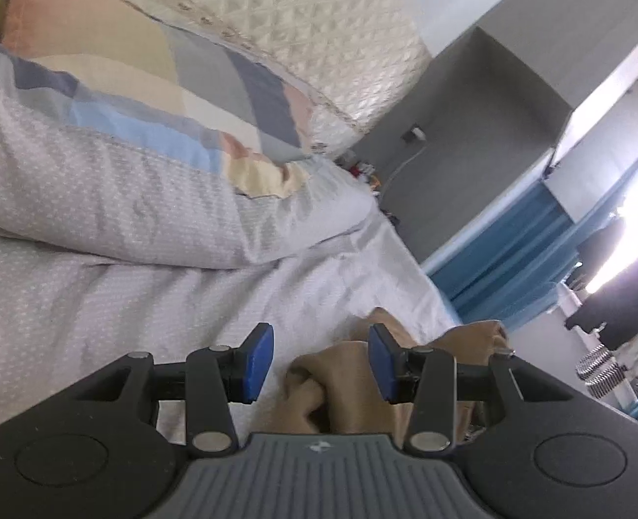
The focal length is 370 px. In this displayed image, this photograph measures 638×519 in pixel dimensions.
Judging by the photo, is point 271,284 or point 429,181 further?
point 429,181

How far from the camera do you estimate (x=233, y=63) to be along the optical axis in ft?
1.95

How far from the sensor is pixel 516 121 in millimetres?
1369

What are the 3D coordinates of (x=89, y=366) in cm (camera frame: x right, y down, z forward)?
(-14.8, 7.0, 19.9)

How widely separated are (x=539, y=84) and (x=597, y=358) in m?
1.71

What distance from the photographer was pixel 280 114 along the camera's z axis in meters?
0.70

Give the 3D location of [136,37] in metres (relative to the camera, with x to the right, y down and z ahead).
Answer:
(-0.235, -0.280, 0.369)

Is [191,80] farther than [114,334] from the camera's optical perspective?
Yes

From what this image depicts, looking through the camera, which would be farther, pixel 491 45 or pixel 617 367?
pixel 617 367

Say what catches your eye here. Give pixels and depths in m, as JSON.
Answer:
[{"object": "pale dotted sheet", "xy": [52, 321], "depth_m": 0.196}, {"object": "quilted cream headboard", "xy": [313, 25], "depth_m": 0.716}, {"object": "patchwork pillow", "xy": [150, 80], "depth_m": 0.367}, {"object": "rolled duvet", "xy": [101, 193], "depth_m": 0.230}, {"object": "tan garment", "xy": [323, 390], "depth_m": 0.314}]

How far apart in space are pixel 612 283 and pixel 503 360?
64.63 inches

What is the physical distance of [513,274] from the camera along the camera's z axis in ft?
7.06

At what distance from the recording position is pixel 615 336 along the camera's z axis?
124.3cm

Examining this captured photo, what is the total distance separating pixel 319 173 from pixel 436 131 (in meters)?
1.12

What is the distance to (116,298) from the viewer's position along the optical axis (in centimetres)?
25.0

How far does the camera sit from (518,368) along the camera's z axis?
0.08 metres

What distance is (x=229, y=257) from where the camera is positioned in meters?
0.36

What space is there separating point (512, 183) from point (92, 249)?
157.3cm
